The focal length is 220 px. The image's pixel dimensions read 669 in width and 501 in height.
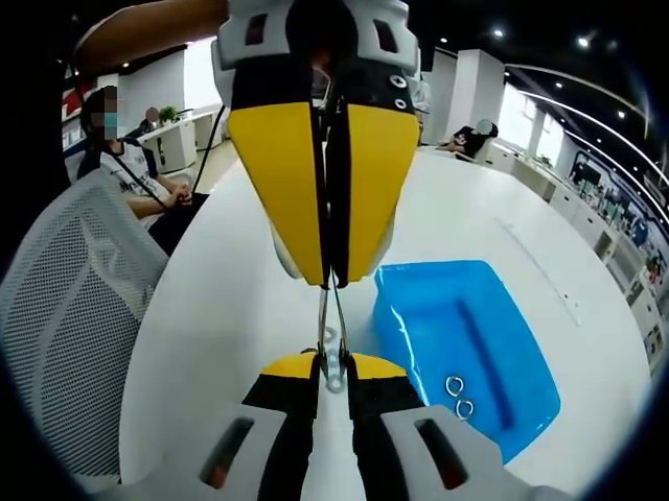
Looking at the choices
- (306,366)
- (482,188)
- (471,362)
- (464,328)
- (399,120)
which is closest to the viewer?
(399,120)

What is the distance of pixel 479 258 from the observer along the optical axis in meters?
0.274

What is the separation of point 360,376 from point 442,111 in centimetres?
488.0

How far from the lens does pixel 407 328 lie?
0.603ft

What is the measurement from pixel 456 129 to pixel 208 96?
16.119 feet

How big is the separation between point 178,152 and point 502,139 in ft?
19.609

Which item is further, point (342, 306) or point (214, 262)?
point (214, 262)

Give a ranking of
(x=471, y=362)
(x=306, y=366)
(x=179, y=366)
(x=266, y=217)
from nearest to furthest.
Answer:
(x=306, y=366)
(x=179, y=366)
(x=471, y=362)
(x=266, y=217)

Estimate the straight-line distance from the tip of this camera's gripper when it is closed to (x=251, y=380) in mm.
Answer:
77

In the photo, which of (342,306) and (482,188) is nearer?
(342,306)

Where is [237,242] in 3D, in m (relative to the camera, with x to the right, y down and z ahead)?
(-0.123, -0.016, 0.257)

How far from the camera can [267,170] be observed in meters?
0.047

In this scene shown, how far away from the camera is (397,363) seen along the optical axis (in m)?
0.134

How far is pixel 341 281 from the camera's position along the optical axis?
0.200 ft

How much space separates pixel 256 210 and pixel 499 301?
33.1 cm

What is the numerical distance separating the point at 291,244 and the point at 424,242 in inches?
10.69

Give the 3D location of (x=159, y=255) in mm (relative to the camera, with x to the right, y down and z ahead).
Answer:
(-223, 0, 214)

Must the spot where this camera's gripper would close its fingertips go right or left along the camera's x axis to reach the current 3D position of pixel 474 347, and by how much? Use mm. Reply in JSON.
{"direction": "right", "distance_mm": 125}

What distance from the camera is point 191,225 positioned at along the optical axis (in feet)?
0.912

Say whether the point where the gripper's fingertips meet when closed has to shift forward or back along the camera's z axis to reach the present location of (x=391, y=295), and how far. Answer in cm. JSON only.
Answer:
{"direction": "forward", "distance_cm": 5.8}

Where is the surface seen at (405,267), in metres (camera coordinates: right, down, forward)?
(0.054, 0.010, 0.168)

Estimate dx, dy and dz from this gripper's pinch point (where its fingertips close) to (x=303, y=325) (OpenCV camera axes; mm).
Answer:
(-32, -2, 57)

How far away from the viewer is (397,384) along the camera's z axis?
74 mm

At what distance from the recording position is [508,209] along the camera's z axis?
44.1 centimetres

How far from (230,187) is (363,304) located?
33.8 centimetres

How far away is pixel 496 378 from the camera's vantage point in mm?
138
